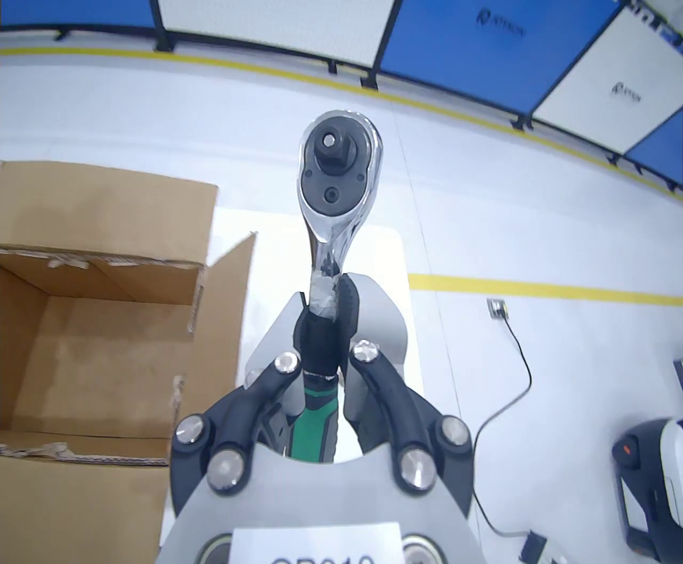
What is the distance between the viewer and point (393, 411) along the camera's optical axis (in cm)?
6.8

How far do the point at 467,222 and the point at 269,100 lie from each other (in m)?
1.484

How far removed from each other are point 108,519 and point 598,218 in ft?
9.831

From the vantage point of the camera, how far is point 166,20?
5.067ft

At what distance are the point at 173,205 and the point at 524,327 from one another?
5.256 feet

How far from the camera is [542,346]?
4.273 ft

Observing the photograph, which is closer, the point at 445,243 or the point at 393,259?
the point at 393,259

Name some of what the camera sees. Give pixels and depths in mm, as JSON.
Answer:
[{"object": "box", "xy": [106, 202], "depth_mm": 323}, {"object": "ratchet wrench", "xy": [339, 170], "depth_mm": 90}]

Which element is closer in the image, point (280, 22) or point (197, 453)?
point (197, 453)

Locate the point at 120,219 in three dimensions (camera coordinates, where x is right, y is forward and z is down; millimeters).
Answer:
(-276, 322, -73)

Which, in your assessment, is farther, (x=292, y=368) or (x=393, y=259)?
(x=393, y=259)

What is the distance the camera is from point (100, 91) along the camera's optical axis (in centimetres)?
136.4

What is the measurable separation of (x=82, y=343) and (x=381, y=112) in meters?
2.097

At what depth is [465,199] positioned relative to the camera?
1.651 meters

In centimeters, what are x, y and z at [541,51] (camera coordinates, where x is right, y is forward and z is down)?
(150.0, 169.8, -163.8)

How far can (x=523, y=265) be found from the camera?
4.997 ft

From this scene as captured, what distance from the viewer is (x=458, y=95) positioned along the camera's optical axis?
2.065m

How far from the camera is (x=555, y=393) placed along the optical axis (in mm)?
1200
